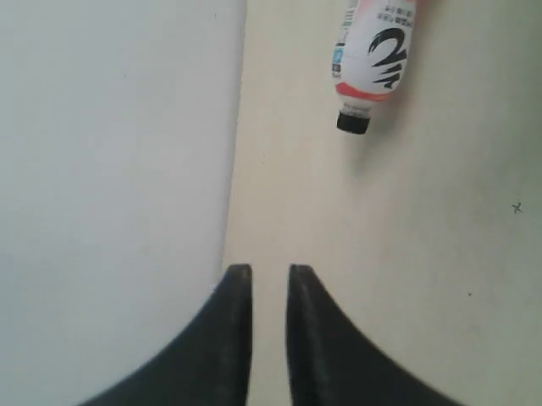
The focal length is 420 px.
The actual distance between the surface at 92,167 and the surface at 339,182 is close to 28.6 cm.
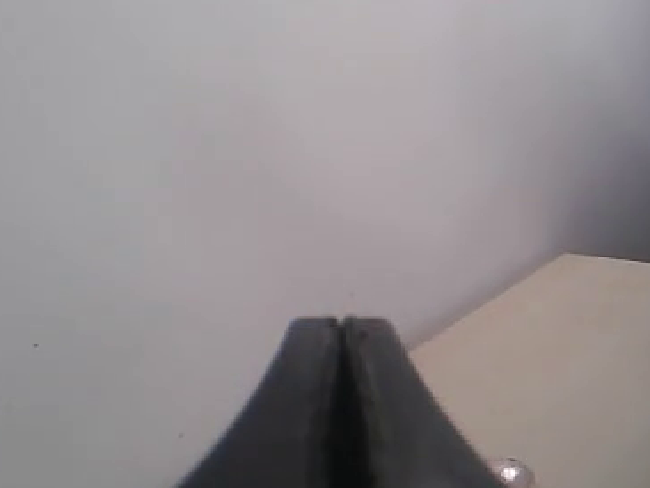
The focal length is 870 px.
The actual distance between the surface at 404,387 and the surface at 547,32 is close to 99.4 cm.
